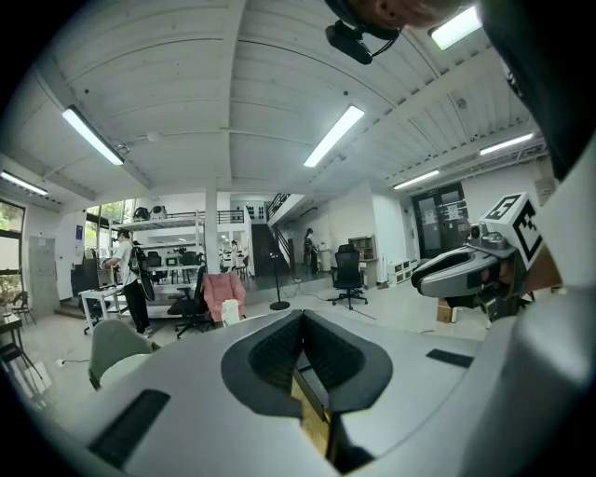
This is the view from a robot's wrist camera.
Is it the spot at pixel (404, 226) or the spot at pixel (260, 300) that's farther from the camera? spot at pixel (404, 226)
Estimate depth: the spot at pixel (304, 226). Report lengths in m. 5.99
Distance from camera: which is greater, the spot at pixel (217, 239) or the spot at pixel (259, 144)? spot at pixel (217, 239)
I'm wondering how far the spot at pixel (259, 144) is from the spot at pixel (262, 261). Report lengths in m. 4.08
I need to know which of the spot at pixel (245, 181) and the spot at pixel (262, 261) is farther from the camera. spot at pixel (262, 261)
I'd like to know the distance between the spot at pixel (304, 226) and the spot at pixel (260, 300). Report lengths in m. 3.73
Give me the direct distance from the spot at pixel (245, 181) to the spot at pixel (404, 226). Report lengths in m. 4.85
